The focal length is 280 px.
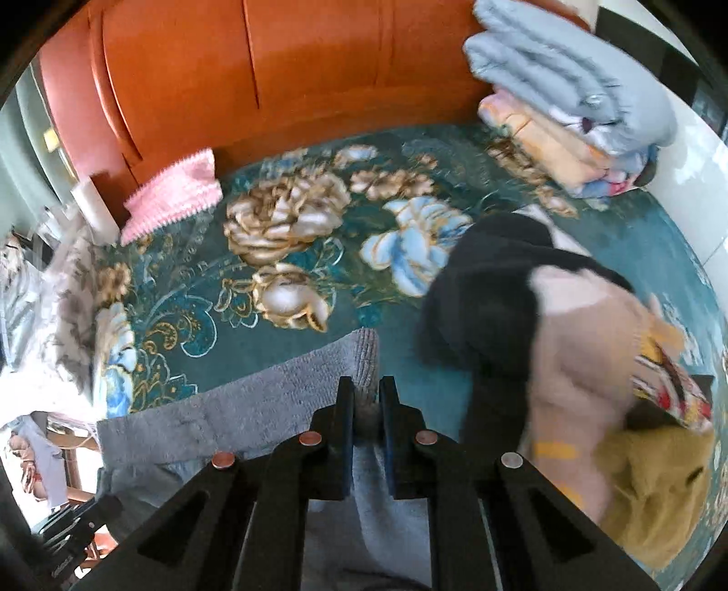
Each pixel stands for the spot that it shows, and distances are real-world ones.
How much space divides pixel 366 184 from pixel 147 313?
0.401 meters

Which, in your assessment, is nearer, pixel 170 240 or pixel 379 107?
pixel 170 240

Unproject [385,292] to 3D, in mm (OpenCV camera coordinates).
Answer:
(28, -23, 344)

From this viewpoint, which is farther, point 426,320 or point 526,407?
point 426,320

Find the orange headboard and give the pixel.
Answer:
(273, 68)

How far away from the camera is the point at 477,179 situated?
0.464 metres

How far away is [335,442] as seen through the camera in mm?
79

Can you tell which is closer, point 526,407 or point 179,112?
point 526,407

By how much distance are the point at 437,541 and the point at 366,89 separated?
2.164 ft

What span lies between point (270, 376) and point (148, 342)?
27.3cm

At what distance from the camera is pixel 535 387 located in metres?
0.199

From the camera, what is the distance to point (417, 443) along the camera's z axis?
0.242ft

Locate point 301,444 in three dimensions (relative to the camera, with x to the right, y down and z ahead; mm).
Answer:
(-18, 39, 74)

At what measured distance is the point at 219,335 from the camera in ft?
1.016

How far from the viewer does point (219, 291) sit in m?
0.339

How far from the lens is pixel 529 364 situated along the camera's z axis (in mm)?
236

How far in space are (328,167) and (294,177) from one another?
65mm

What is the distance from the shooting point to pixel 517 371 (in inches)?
9.48
